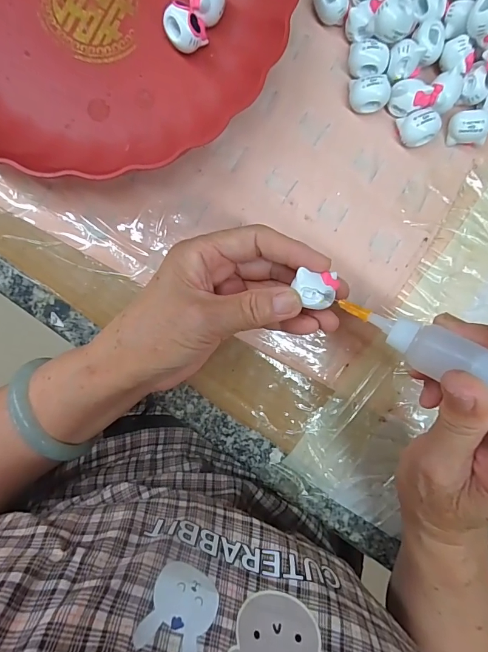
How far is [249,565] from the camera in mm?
201

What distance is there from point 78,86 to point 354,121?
0.19m

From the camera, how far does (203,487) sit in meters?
0.28

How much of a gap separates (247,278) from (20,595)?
187mm

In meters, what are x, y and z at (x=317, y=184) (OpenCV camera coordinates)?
(0.052, -0.100, 0.263)

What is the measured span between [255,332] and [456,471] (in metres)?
0.14

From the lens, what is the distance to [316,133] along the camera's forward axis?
10.25 inches

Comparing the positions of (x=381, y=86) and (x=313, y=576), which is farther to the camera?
(x=381, y=86)

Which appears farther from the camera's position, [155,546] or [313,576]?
[313,576]

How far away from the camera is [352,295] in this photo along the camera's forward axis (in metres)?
0.27

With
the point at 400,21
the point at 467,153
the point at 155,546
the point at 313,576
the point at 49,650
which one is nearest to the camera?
the point at 49,650

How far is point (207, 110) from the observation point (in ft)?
0.81

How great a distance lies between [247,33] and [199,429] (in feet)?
0.90

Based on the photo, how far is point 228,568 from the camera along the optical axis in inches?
7.62

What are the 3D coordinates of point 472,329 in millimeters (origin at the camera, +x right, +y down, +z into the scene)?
(104, 1, 168)

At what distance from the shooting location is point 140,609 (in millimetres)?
164

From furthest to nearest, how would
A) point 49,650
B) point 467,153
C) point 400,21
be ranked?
1. point 467,153
2. point 400,21
3. point 49,650

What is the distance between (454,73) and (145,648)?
1.190 feet

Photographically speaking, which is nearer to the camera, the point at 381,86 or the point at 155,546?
the point at 155,546

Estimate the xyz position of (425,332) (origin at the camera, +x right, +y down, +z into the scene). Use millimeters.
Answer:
(85, 3, 173)

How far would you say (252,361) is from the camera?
0.26m

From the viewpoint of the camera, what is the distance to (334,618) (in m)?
0.19

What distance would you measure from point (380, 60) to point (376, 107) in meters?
0.03
